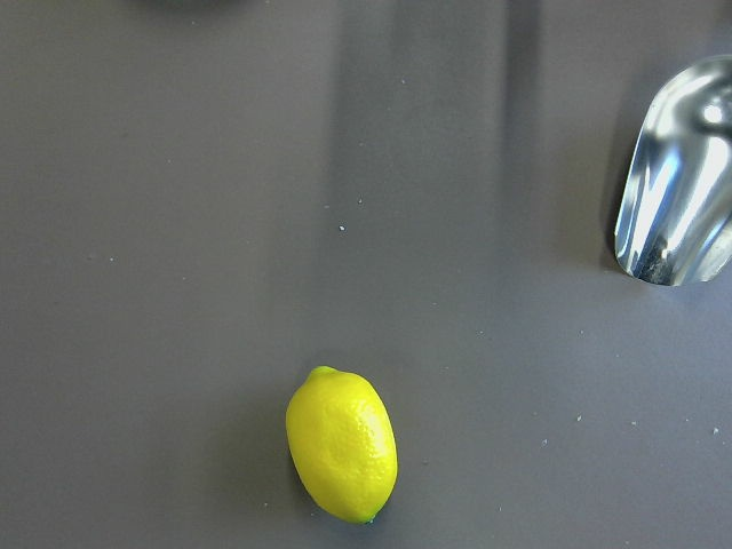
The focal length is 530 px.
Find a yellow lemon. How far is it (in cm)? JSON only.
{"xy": [341, 443], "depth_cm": 29.3}
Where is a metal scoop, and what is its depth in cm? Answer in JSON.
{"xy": [675, 217], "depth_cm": 34.2}
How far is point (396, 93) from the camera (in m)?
0.390
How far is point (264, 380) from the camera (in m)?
0.361
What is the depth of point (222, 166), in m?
0.387
